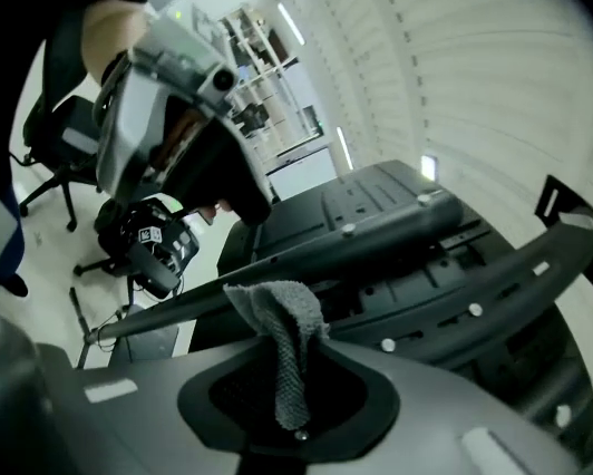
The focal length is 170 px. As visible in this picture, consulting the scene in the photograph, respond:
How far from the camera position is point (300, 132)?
421.5 centimetres

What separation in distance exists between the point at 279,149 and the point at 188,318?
4.794m

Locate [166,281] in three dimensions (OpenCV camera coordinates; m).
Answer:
(-0.516, 0.167, 0.553)

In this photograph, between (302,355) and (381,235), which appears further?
(381,235)

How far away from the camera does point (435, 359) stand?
9.3 cm

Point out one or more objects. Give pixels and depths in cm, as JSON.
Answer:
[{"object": "dark stand bar", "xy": [327, 260], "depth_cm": 17.9}, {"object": "small grey cloth", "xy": [290, 340], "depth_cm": 8.8}]

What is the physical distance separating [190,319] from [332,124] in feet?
16.996

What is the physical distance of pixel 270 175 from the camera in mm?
2208

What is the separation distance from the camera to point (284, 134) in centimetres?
422.7

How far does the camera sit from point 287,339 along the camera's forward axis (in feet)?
0.289

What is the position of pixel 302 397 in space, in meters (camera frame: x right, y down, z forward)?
(0.004, 0.092, 0.073)

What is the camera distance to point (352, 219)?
0.898 ft

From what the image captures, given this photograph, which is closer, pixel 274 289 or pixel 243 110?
pixel 274 289

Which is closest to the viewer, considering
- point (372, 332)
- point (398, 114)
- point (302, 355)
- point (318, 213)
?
point (302, 355)

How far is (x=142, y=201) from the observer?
70.2 cm

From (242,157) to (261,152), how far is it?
4849mm

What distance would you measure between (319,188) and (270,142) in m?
4.318

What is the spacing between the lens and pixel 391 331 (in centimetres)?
12.7
